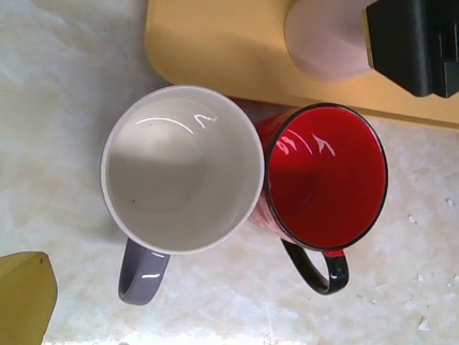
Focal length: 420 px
Is the red mug at pixel (327,174) right of the gripper or left of it?
Answer:
right
Is the white mug at pixel (182,166) less than 300 millimeters from where the fingers end? Write 1 for yes and 0 for no.
Answer:
1
Is the yellow tray at pixel (205,43) beyond where the jaws end up after a 310 millimeters advance along their pointing direction? Write 1 for yes and 0 for no.
Answer:
0
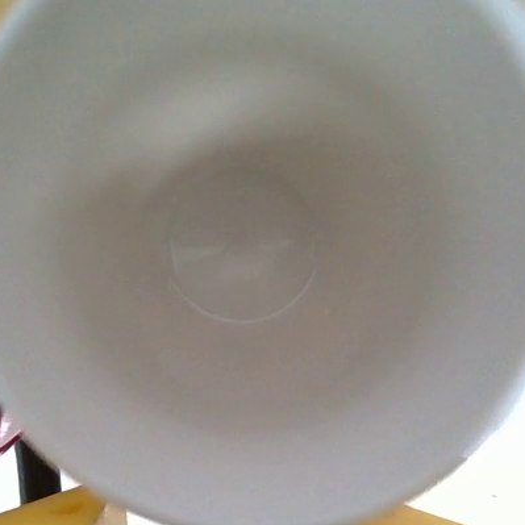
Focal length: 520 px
Is the pale mug at pixel (250,250) less than 170 millimeters from where the fingers end? Write 1 for yes and 0 for no.
Answer:
1
